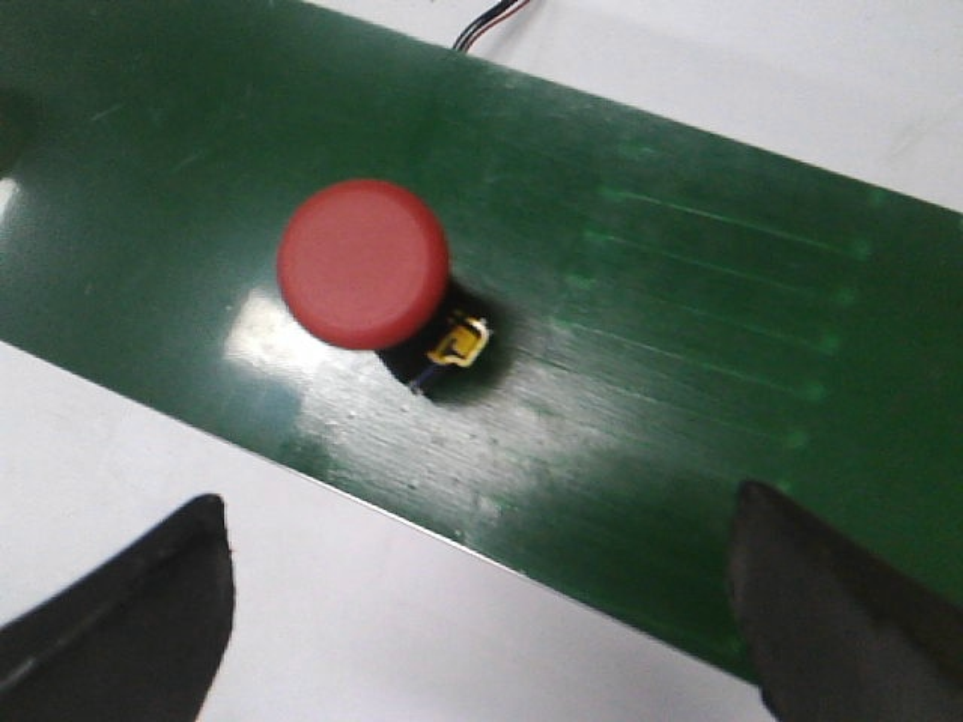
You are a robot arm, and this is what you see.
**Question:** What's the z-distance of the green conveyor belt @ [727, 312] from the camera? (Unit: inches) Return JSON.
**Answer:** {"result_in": 8.8}

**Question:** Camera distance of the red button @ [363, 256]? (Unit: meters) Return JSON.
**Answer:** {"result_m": 0.158}

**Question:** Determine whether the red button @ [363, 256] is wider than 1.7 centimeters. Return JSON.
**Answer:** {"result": true}

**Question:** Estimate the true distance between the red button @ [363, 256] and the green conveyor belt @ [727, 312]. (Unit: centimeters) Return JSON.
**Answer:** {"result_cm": 11.9}

